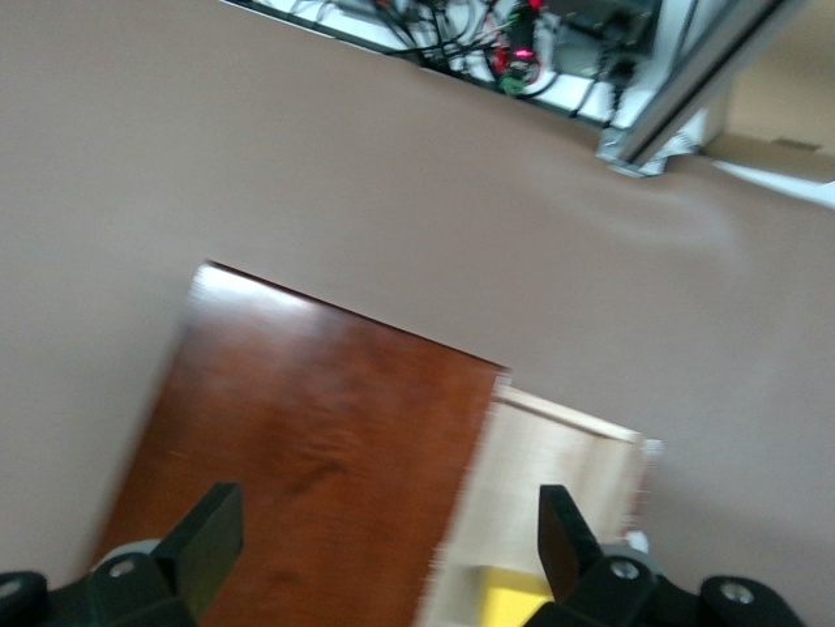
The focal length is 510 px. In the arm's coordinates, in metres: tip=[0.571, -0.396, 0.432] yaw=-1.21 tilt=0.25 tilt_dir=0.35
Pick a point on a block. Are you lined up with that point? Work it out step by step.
Block: pixel (516, 608)
Where the gripper would land: (408, 447)
Error right in the picture ≈ 0.088 m
Error up in the picture ≈ -0.140 m
Picture right, in the arm's axes = (cos(yaw), sin(yaw)) = (cos(-1.21), sin(-1.21)) = (0.353, -0.936)
Picture up, in the arm's axes = (-sin(yaw), cos(yaw)) = (0.936, 0.353)
Move = error right × picture right + error up × picture up = 0.088 × (0.353, -0.936) + (-0.140) × (0.936, 0.353) = (-0.100, -0.132) m
Goal = tip + move = (0.571, -0.396) + (-0.100, -0.132) = (0.471, -0.528) m
Length of the move = √((-0.100)² + (-0.132)²) = 0.166 m
Lined up (within 0.02 m)? 0.166 ≥ 0.02, so no
